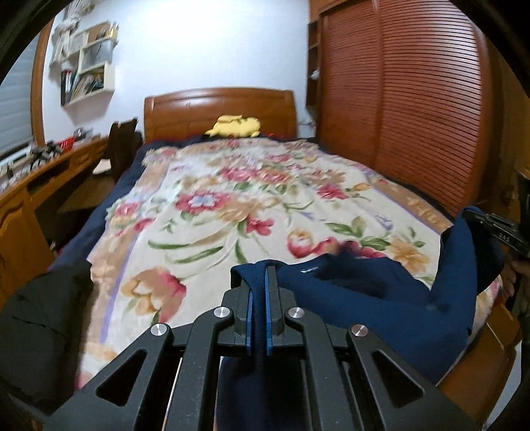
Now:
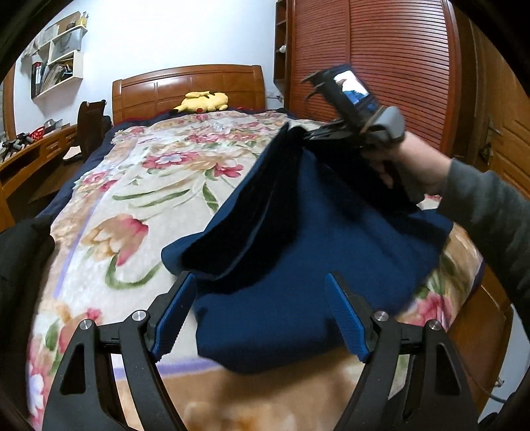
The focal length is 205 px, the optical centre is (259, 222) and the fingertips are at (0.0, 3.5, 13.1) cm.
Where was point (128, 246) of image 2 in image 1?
[169, 305]
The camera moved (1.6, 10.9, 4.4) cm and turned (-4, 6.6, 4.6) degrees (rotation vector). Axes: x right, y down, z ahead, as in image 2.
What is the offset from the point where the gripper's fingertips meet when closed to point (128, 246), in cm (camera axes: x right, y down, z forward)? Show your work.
Match in image 1: (169, 305)
Lens distortion: too large to triangulate
Estimated depth ≈ 28.3 cm
Right of the camera ≈ -21.3 cm
Down from the camera ≈ 3.8 cm
From the fingertips = (right, down, depth) - fingertips = (-21.3, 3.8, 28.3) - (0.0, 3.5, 13.1) = (-21.3, 0.3, 15.2) cm
Between the fingers? no
